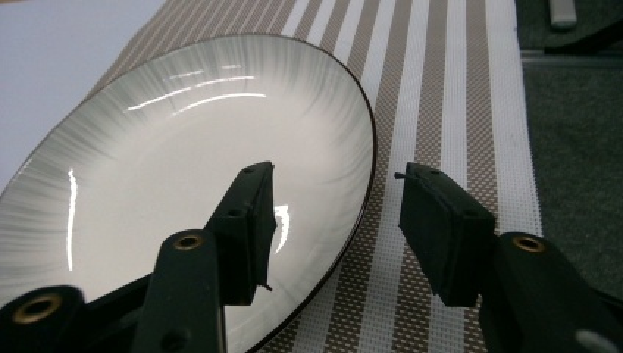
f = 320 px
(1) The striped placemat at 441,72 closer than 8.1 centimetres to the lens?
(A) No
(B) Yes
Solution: A
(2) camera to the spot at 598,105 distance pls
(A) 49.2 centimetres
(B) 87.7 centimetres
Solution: B
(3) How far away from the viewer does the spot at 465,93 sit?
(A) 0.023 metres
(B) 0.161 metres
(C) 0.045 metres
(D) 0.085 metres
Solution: B
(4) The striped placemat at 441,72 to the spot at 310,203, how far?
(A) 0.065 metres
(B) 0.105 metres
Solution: B
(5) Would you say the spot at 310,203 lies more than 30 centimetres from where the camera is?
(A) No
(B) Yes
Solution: A
